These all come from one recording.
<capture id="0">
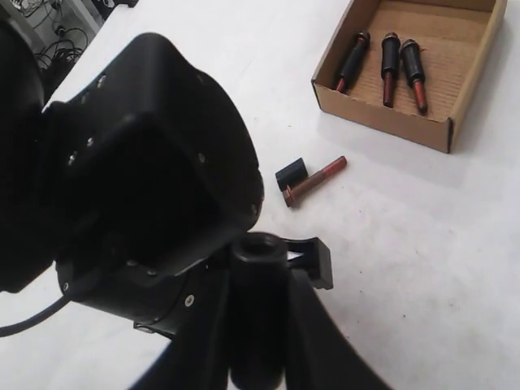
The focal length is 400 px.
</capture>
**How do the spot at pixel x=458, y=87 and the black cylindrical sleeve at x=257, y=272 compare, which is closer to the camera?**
the black cylindrical sleeve at x=257, y=272

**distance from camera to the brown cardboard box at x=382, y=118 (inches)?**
13.8 inches

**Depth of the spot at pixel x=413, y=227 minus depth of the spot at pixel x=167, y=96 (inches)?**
7.1 inches

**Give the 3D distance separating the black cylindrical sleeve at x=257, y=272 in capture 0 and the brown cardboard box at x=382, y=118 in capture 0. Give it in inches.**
11.3 inches

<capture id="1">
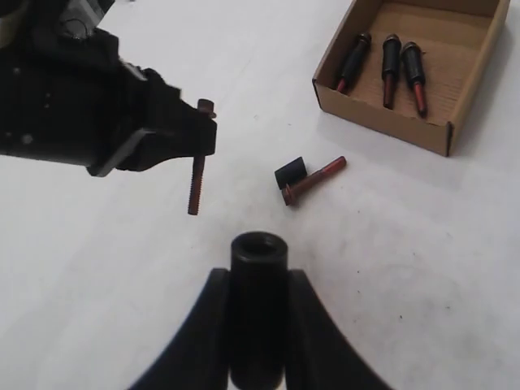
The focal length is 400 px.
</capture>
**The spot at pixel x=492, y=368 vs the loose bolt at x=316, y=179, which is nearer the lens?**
the spot at pixel x=492, y=368

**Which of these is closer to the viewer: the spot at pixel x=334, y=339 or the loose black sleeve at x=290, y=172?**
the spot at pixel x=334, y=339

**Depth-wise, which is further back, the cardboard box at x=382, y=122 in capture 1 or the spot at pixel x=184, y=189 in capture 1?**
the spot at pixel x=184, y=189 in capture 1

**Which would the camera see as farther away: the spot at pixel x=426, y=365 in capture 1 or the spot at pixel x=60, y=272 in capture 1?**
the spot at pixel x=60, y=272 in capture 1

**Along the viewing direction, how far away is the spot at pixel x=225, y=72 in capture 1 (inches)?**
19.8 inches

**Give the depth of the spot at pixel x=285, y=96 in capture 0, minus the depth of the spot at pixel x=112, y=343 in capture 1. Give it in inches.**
2.8 inches

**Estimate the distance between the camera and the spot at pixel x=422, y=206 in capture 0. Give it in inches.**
12.6 inches

